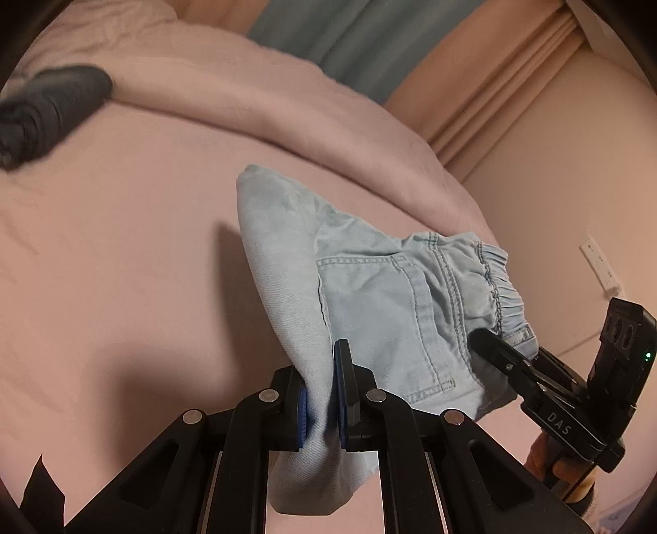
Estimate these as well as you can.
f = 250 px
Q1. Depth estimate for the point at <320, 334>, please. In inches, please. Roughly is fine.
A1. Roughly 5in.

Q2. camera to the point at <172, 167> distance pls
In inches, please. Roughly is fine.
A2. Roughly 9in.

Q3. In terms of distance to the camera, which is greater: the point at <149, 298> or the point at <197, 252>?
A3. The point at <197, 252>.

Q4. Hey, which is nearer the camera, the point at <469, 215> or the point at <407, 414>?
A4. The point at <407, 414>.

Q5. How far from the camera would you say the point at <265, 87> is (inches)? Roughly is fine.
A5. Roughly 14in.

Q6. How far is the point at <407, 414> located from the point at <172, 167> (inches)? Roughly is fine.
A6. Roughly 12in.

